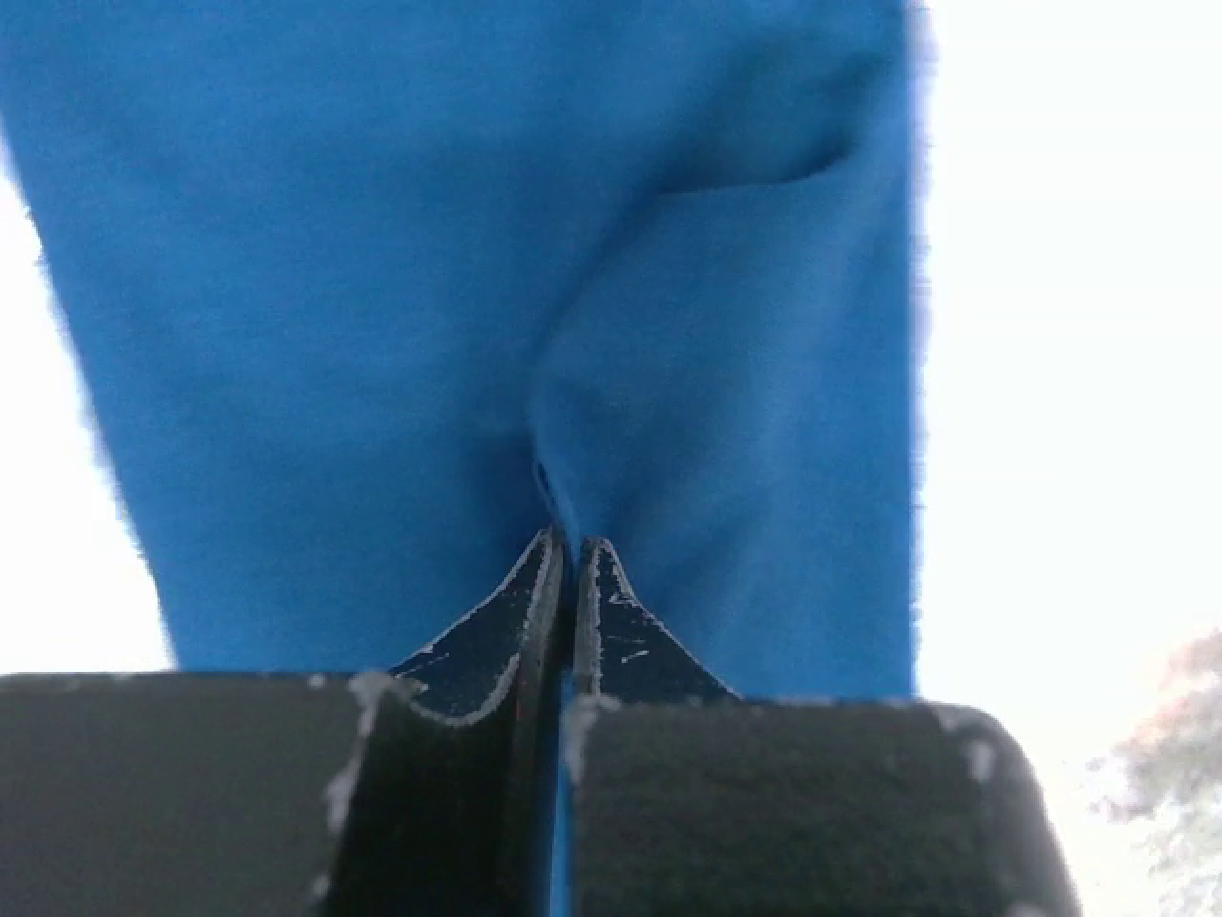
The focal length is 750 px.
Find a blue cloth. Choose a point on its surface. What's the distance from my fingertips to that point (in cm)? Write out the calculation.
Where the fingertips would meet: pixel (578, 552), depth: about 14.9 cm
Blue cloth: pixel (396, 262), depth: about 15.2 cm
Forward = object depth - fingertip depth = 15.2 - 14.9 = 0.3 cm
Right of the fingertips: about -3.7 cm
Down from the fingertips: about -5.8 cm
Distance = sqrt(forward^2 + right^2 + down^2) = sqrt(0.3^2 + (-3.7)^2 + (-5.8)^2) = 6.9 cm
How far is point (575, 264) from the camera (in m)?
0.16
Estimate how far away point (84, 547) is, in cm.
15.1
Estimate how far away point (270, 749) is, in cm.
3.2
